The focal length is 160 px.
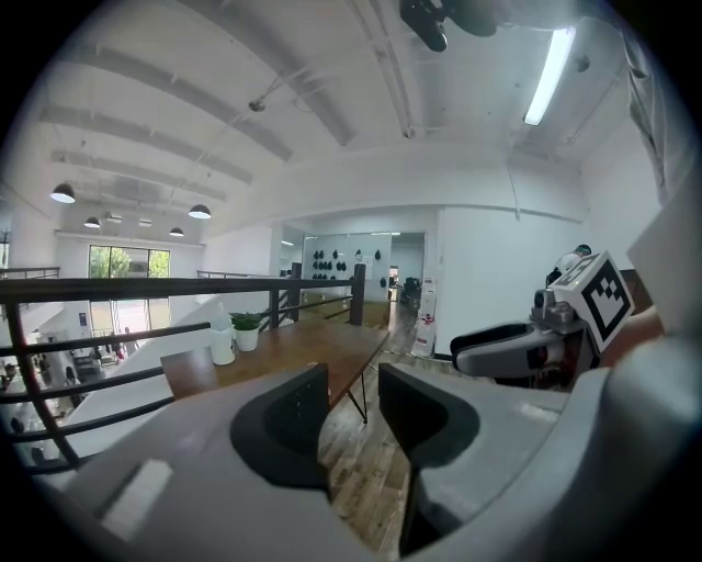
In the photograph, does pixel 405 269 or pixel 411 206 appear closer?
pixel 411 206

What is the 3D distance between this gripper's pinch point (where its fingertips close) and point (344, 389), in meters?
0.435

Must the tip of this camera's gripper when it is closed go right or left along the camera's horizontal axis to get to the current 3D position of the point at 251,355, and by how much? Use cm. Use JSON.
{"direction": "left", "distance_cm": 40.7}

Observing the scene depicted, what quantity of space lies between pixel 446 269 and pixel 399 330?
1845 millimetres

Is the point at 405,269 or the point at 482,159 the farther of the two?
the point at 405,269

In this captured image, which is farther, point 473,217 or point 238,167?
point 238,167

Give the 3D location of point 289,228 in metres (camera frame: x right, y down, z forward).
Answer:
(-1.756, -1.519, 4.305)

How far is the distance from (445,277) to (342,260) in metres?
3.078

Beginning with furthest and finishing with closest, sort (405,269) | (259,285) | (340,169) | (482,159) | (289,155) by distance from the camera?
(405,269) → (289,155) → (340,169) → (482,159) → (259,285)

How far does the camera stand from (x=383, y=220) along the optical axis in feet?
13.259

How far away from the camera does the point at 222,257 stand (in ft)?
14.235

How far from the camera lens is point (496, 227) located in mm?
1743

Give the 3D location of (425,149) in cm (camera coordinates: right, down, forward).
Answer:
(113.9, -211.0, 207.4)

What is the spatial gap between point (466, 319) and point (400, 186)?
2.109m

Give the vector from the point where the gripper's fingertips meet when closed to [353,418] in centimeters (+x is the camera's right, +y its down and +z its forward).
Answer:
(0.1, 97.9, 95.4)

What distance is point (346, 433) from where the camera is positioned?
0.919 meters

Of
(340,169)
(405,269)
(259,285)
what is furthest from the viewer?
(405,269)

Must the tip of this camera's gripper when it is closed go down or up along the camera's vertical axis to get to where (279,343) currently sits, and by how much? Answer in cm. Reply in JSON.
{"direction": "down", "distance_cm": 22.5}

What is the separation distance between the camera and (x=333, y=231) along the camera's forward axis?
457.6 cm

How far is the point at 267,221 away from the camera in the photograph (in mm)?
3357

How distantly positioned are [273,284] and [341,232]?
12.337 ft

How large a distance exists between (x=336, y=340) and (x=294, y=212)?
297.7 cm

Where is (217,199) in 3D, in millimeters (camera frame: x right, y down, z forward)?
(-3944, -2477, 3764)

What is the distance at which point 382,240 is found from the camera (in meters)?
4.246

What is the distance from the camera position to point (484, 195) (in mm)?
1772

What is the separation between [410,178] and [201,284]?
2.716m

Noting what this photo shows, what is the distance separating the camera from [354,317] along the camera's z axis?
243.2cm
